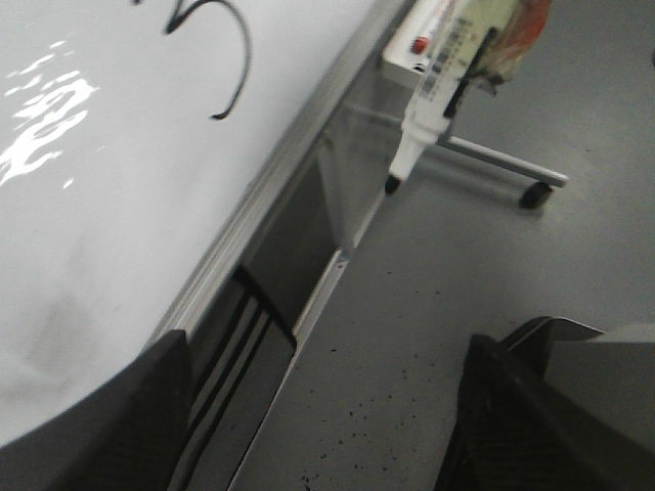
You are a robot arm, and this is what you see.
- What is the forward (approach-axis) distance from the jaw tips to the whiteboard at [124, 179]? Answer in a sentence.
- The approach-axis offset between the TCP and the whiteboard at [124, 179] is 0.140 meters.
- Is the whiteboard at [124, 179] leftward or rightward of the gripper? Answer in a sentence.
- Relative to my fingers, the whiteboard at [124, 179] is on my left.
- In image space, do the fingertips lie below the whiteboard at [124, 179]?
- Yes.
